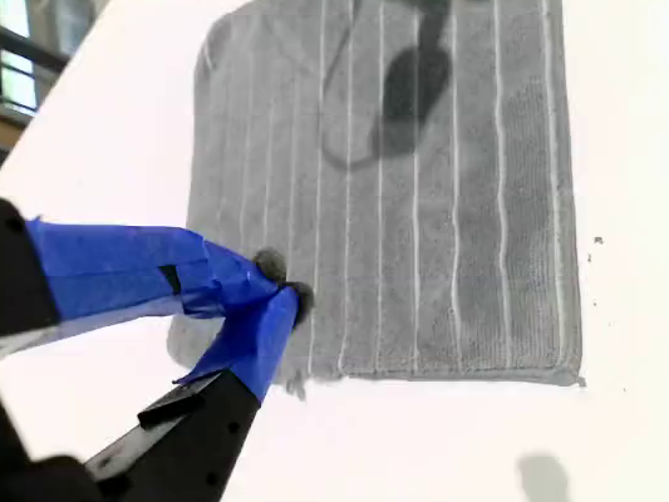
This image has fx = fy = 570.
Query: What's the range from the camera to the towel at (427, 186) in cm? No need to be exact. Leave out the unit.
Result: 31
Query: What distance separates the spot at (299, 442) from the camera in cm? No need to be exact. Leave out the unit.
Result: 33
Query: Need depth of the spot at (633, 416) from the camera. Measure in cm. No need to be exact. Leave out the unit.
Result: 22
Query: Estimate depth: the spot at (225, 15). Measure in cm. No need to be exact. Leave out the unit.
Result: 48
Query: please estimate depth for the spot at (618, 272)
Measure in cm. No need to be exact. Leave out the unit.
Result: 24
